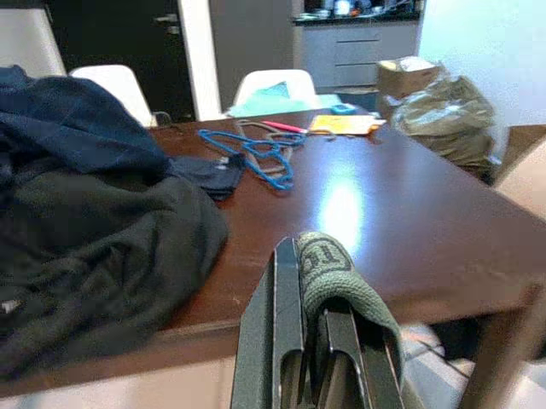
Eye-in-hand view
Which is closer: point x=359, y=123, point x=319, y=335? Point x=319, y=335
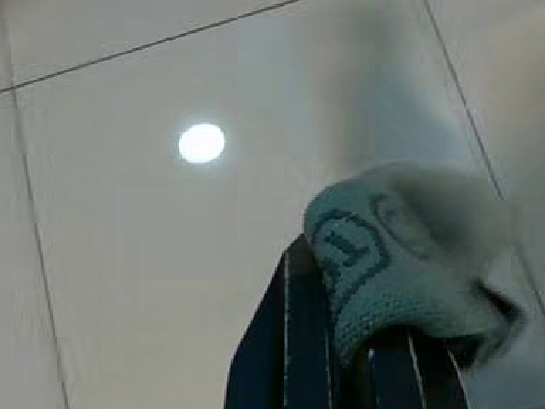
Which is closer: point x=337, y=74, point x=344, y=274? Point x=344, y=274
